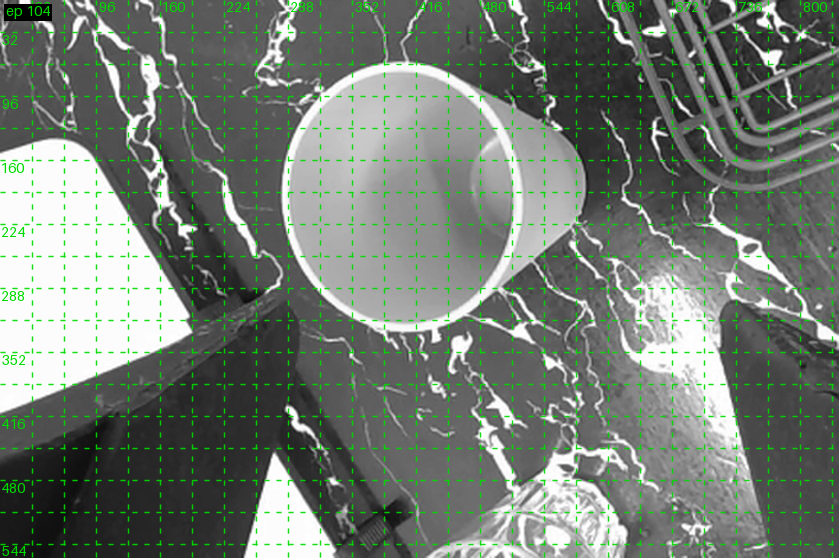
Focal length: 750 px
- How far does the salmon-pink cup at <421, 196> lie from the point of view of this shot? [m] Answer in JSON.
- {"estimate_m": 0.333}
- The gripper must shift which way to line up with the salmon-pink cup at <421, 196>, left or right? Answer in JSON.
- {"estimate": "left"}
